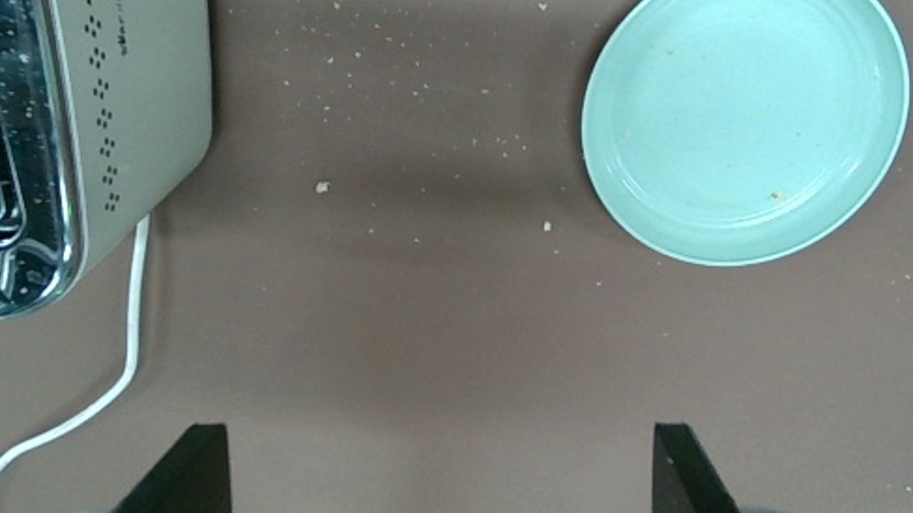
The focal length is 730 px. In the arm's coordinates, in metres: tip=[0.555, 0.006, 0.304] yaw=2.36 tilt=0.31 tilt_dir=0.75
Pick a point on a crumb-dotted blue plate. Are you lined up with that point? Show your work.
Crumb-dotted blue plate: pixel (747, 105)
Where the gripper would land: (476, 71)
Gap right in the image: about 0.171 m
Gap up in the image: about -0.025 m
Image right, in the arm's axes = (cos(yaw), sin(yaw)) = (cos(2.36), sin(2.36)) = (-0.710, 0.704)
Image up, in the arm's axes = (-sin(yaw), cos(yaw)) = (-0.704, -0.710)
Move = gap right * image right + gap up * image up = 0.171 * (-0.710, 0.704) + (-0.025) * (-0.704, -0.710) = (-0.104, 0.138) m
Target = tip + move = (0.555, 0.006) + (-0.104, 0.138) = (0.451, 0.144) m
Distance to move = sqrt((-0.104)^2 + 0.138^2) = 0.173 m
Lined up (within 0.02 m)? 0.173 >= 0.02, so no
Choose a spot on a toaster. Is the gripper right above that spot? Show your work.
Toaster: pixel (47, 72)
Where the gripper would land: (476, 71)
Gap right in the image: about -0.155 m
Gap up in the image: about 0.052 m
Image right, in the arm's axes = (cos(yaw), sin(yaw)) = (cos(2.36), sin(2.36)) = (-0.710, 0.704)
Image up, in the arm's axes = (-sin(yaw), cos(yaw)) = (-0.704, -0.710)
Move = gap right * image right + gap up * image up = -0.155 * (-0.710, 0.704) + 0.052 * (-0.704, -0.710) = (0.073, -0.146) m
Target = tip + move = (0.555, 0.006) + (0.073, -0.146) = (0.628, -0.140) m
Distance to move = sqrt(0.073^2 + (-0.146)^2) = 0.163 m
Lined up (within 0.02 m)? 0.163 >= 0.02, so no
